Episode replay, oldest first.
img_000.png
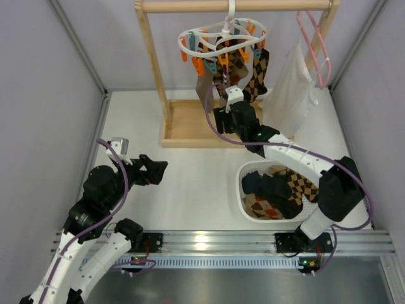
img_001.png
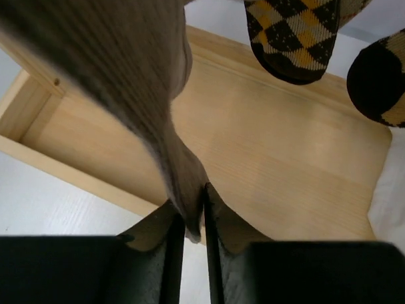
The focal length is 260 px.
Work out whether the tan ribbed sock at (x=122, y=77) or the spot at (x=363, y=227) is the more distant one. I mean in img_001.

the spot at (x=363, y=227)

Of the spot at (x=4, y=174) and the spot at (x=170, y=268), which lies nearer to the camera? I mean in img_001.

the spot at (x=170, y=268)

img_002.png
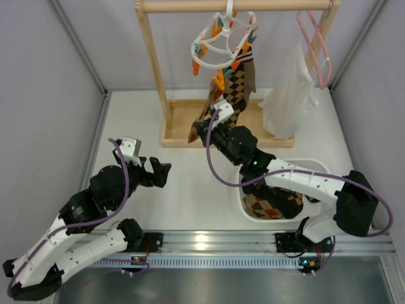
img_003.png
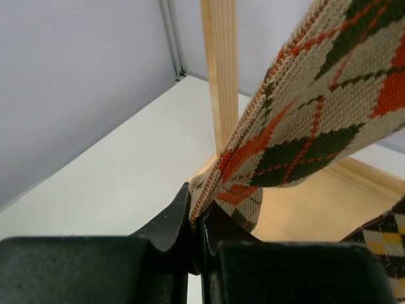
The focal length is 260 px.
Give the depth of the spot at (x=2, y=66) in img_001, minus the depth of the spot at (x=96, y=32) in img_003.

-0.219 m

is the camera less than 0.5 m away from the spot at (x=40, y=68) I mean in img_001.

yep

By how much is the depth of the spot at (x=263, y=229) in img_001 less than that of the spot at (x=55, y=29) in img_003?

0.229 m

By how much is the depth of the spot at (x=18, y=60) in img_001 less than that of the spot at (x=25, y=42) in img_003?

0.224 m

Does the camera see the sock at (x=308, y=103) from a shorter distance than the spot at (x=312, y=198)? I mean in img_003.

yep

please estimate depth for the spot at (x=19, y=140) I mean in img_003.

0.572 m

